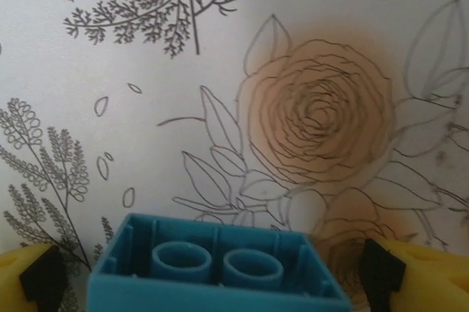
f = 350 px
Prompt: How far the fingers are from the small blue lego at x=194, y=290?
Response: 3.3 cm.

